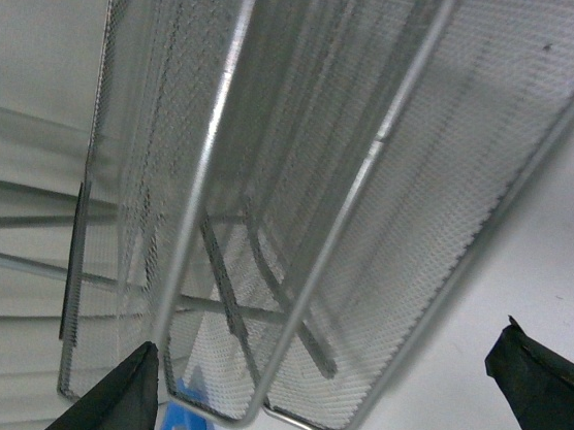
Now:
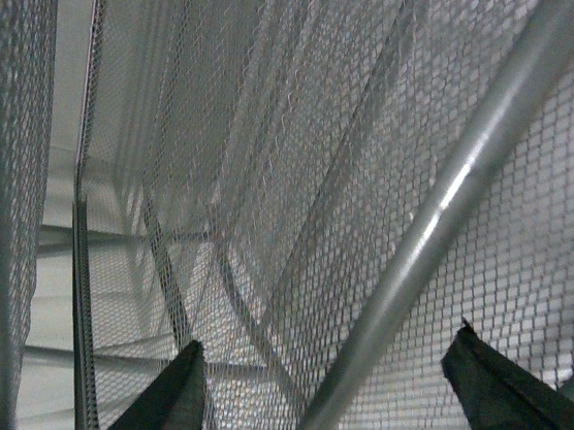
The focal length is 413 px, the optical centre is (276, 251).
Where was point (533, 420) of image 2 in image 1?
on the gripper
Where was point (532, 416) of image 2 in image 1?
on the gripper
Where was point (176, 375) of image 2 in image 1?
on the gripper
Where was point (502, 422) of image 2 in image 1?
on the gripper
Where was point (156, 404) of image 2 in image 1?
on the gripper
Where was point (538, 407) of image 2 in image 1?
on the gripper
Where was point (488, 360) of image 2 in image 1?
on the gripper
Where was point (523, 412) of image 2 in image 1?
on the gripper
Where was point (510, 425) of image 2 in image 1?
on the gripper
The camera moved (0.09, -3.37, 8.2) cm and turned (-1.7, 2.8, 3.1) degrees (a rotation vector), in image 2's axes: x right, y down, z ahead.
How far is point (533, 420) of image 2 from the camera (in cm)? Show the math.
Same point in image 1: it moves with the camera, so can't triangulate
Depth ≈ 7.1 cm
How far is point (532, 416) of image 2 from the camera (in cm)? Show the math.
Same point in image 1: it moves with the camera, so can't triangulate
Depth ≈ 7.1 cm
